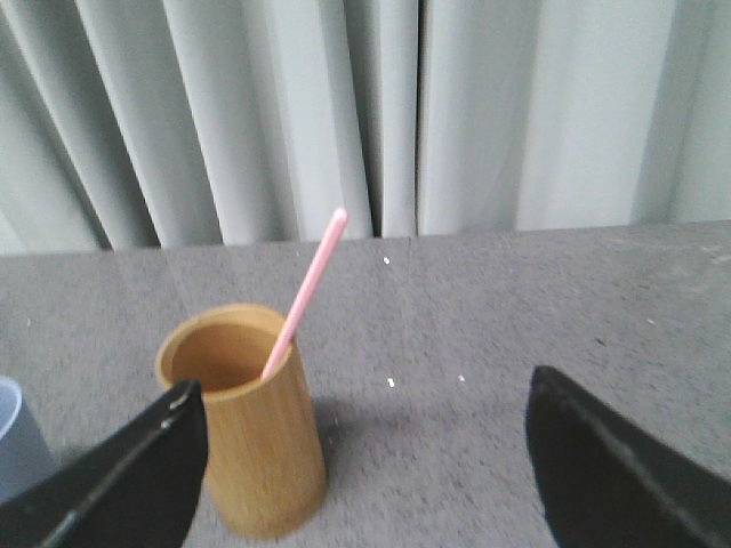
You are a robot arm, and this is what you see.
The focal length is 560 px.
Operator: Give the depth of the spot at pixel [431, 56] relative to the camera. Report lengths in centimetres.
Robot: 55.5 centimetres, roughly.
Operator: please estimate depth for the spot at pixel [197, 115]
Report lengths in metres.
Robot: About 0.601 metres from the camera.
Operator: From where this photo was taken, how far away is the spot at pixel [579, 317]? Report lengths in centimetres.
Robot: I'd estimate 51.1 centimetres.
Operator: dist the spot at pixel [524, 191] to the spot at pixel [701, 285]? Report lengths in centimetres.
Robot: 21.2 centimetres
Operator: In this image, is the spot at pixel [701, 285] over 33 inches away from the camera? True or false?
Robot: false
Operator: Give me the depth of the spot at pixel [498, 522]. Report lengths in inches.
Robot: Around 14.1 inches.
